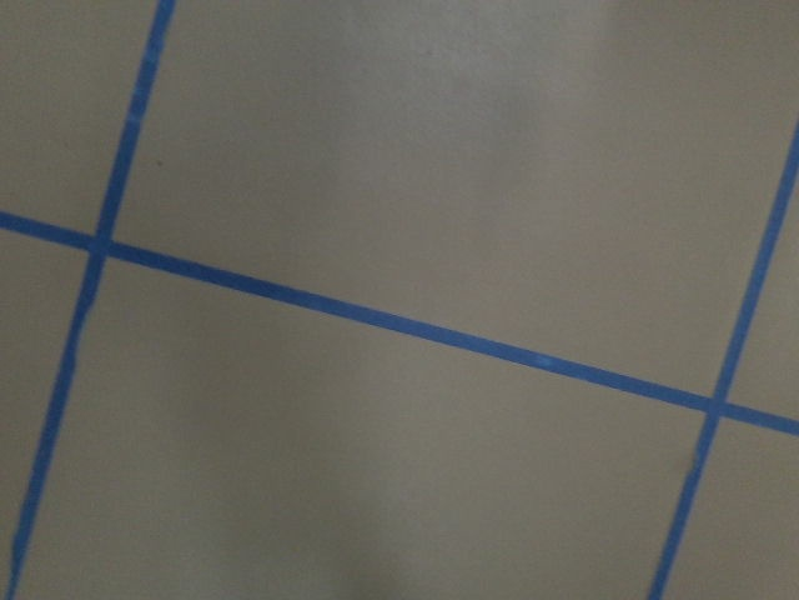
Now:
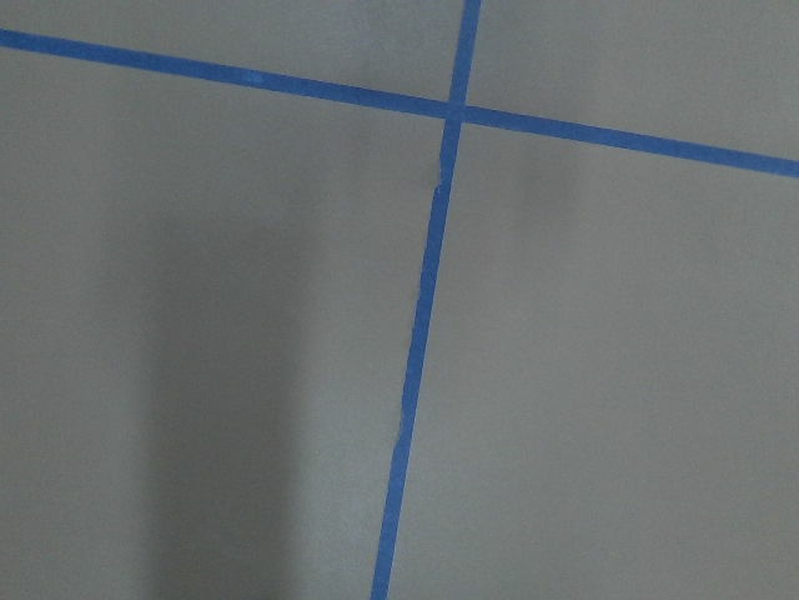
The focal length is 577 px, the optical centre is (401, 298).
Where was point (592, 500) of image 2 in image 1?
out of view
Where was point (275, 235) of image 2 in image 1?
[543, 502]
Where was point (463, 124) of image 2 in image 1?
[722, 418]
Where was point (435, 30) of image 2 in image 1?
[708, 333]
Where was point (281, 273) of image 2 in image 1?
[543, 536]
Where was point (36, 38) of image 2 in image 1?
[352, 306]
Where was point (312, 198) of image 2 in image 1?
[580, 472]
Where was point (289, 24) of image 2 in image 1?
[581, 315]
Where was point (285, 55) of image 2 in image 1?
[574, 343]
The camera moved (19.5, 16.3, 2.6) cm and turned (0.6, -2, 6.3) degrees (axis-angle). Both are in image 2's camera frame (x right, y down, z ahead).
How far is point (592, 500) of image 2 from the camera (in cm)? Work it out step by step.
In image 1: out of view, so can't triangulate
Estimated depth ≈ 36.1 cm
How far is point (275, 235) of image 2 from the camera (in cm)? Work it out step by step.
In image 1: (543, 502)
Lens distortion: small
Corrected for the turn = (543, 502) rotated by (-0.6, 2, -6.3) degrees = (587, 493)
Parallax in x = 587 − 275 = 312 px
Pixels from centre = 587 − 401 = 186 px
Depth = (focal length × move right − pixels from centre × move ahead) ÷ parallax = (577 × 19.5 − 186 × 2.6) ÷ 312 = (11251.5 − 483.6) ÷ 312 = 10767.9 ÷ 312 = 34.5 cm
